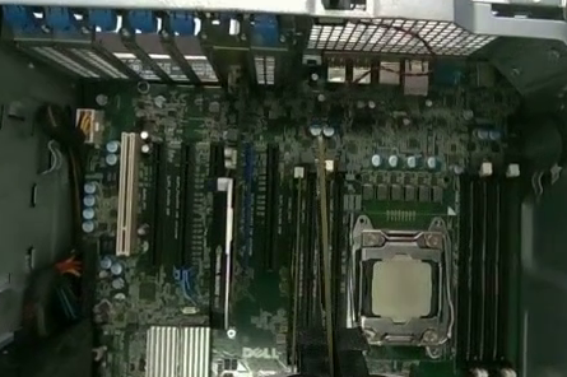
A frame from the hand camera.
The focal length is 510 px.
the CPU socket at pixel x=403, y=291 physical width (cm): 6.9
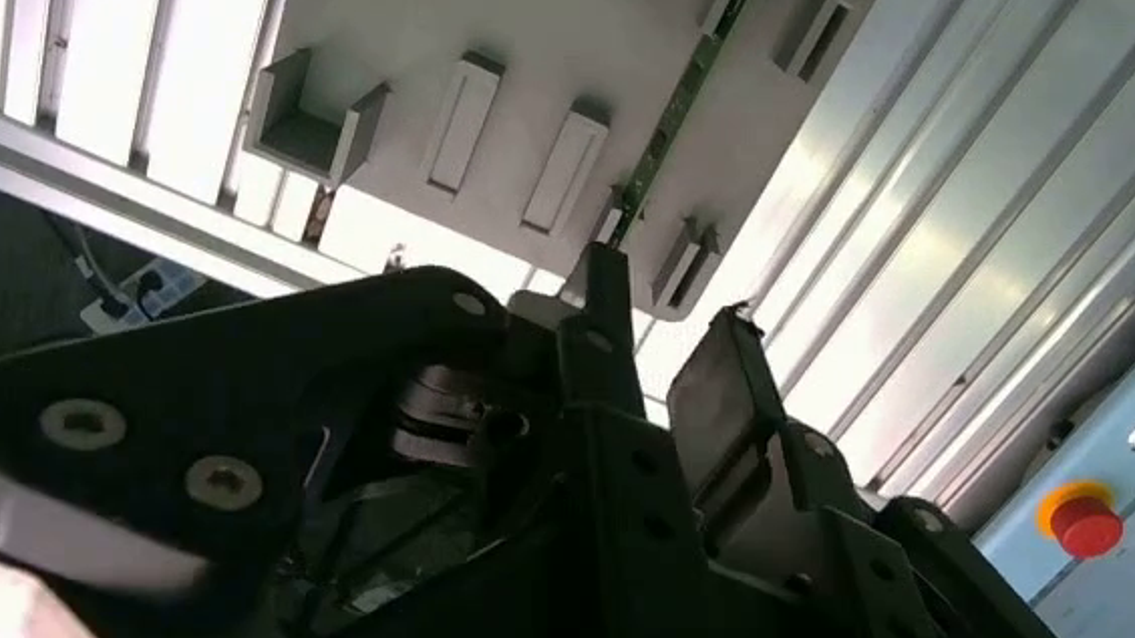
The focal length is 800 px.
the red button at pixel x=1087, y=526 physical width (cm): 3.0
